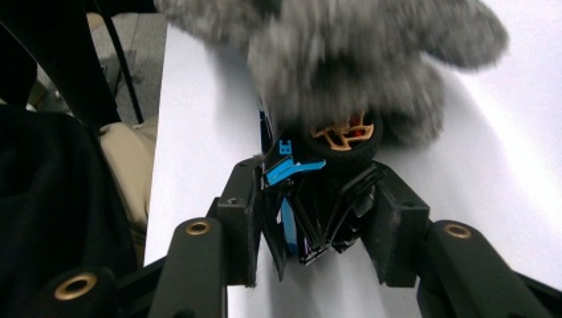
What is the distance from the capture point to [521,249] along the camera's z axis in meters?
0.118

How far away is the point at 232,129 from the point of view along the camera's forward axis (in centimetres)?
16.4

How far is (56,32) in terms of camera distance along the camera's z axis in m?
0.332

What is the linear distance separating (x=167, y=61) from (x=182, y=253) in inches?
7.15

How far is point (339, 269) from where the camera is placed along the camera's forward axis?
119mm

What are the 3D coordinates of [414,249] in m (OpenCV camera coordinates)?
(0.030, 0.021, 0.065)

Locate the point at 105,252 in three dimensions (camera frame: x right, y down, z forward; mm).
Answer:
(-122, 65, 200)

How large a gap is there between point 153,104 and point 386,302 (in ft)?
3.799

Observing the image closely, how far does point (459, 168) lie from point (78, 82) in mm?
449

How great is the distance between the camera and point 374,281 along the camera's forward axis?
0.380ft

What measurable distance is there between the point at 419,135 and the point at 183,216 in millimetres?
121

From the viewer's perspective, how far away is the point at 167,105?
17.8 cm

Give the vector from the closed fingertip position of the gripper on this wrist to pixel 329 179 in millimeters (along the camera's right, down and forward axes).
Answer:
(5, -1, -33)

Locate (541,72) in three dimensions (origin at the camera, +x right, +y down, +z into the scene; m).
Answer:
(0.156, -0.052, 0.171)

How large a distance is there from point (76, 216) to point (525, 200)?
10.49 inches

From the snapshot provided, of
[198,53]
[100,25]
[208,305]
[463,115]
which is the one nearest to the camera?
[208,305]

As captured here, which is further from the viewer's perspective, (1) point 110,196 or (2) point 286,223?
(1) point 110,196

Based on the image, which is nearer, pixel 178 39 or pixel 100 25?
pixel 178 39

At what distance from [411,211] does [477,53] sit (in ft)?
0.269

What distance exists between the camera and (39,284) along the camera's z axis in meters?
0.170

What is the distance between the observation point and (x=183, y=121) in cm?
17.0

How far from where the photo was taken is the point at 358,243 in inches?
4.92

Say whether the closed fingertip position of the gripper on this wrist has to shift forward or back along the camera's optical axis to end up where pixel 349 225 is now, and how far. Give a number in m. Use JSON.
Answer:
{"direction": "back", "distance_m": 0.032}

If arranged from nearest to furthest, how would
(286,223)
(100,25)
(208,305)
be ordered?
(208,305) < (286,223) < (100,25)

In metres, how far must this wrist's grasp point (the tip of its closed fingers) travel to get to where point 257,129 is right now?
0.060

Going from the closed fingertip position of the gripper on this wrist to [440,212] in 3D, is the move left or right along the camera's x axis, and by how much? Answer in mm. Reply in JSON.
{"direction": "right", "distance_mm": 63}

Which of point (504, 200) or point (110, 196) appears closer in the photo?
point (504, 200)
